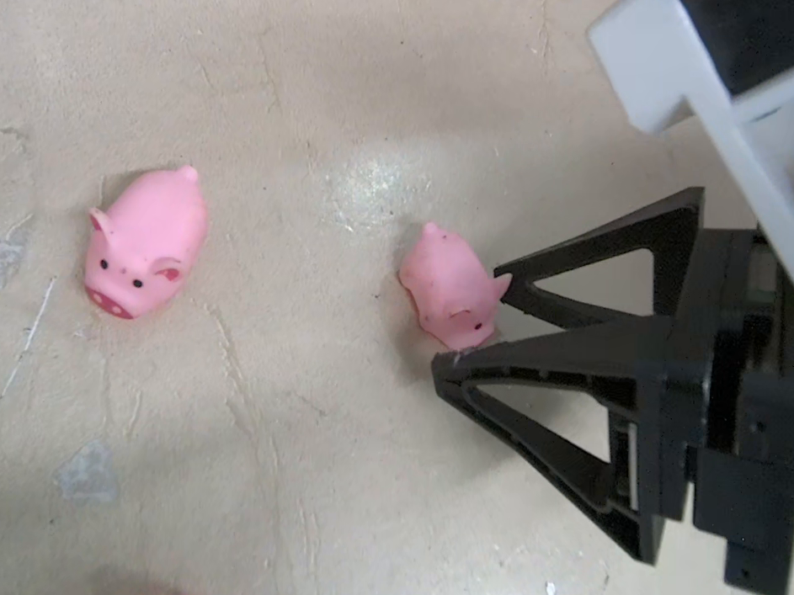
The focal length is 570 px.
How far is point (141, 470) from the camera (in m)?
0.177
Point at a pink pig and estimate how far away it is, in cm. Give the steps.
Location: (149, 234)
Endpoints: (140, 315), (152, 171)
Size in pixels = √((152 − 140)² + (315 − 171)²) = 144 px
Real size ≈ 4.4 cm
Distance = focal length × real size / size in pixels = 570 × 4.4 / 144 = 17.4 cm
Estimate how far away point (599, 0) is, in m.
0.364
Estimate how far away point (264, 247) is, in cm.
21.8
